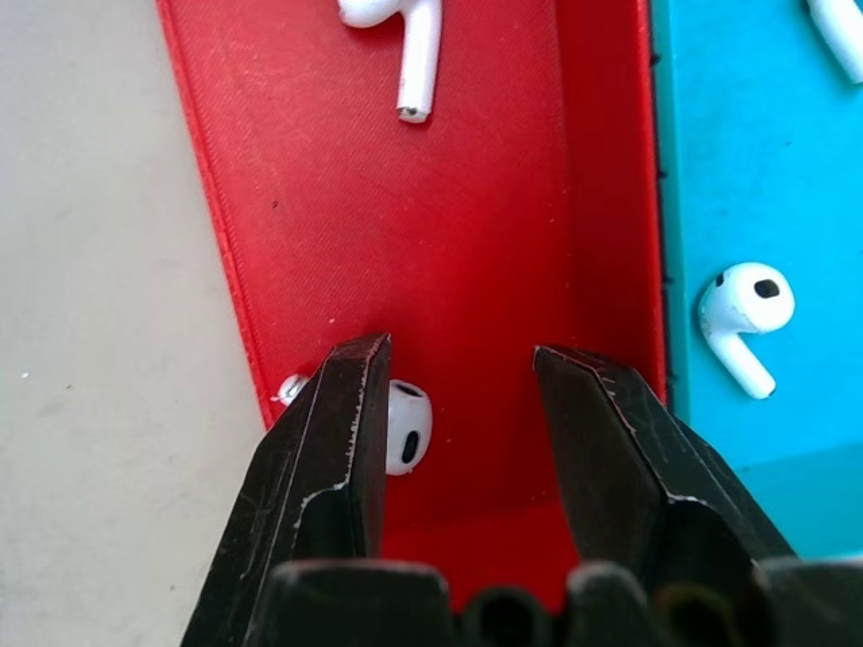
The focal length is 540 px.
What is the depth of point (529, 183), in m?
0.108
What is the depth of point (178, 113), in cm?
10.1
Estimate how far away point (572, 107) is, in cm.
10.3
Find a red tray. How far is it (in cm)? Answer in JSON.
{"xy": [487, 232], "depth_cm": 10.9}
